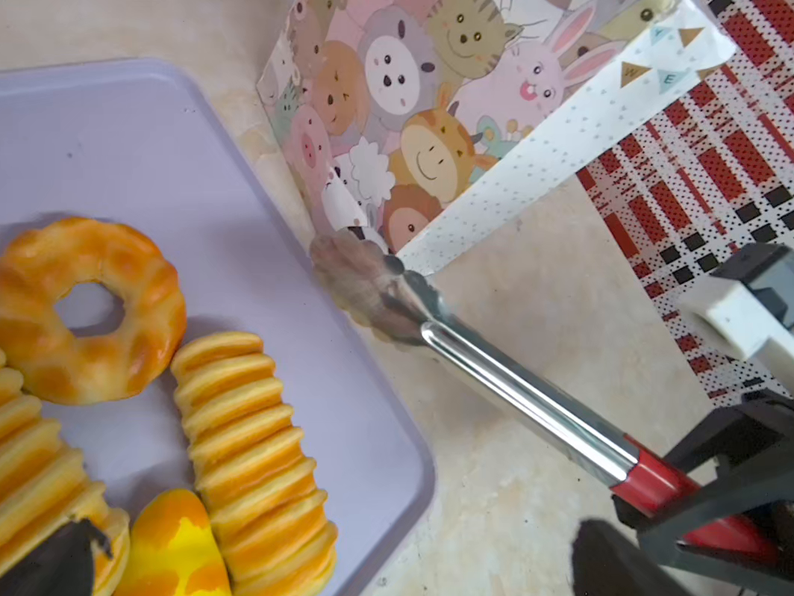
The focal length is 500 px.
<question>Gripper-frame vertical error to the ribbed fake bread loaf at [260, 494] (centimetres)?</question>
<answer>Down 13.0cm.</answer>
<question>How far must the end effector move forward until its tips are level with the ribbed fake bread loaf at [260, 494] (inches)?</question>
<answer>Roughly 4.8in.</answer>
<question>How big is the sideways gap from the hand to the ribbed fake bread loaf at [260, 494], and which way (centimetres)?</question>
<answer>Left 3.6cm.</answer>
